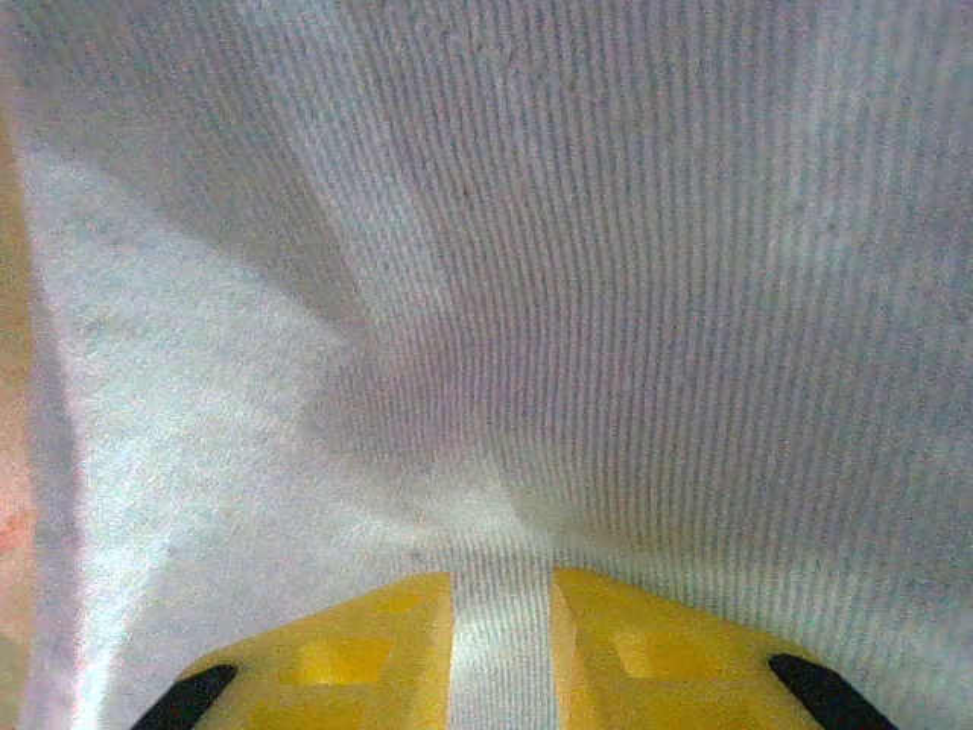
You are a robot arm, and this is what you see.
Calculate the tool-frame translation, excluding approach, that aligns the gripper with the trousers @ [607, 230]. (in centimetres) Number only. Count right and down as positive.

(1.3, -5.6)

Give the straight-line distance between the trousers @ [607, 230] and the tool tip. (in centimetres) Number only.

5.8

